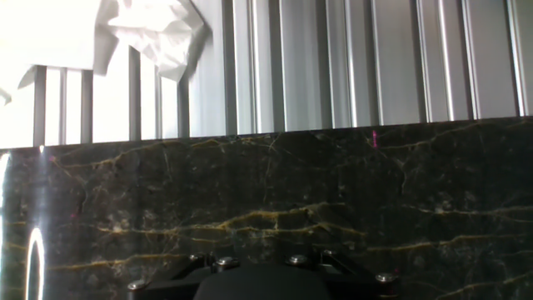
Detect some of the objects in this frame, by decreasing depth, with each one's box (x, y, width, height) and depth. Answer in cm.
1. crumpled white paper: [0, 0, 203, 94], 30.9 cm
2. white paper sheet: [107, 0, 96, 82], 30.5 cm

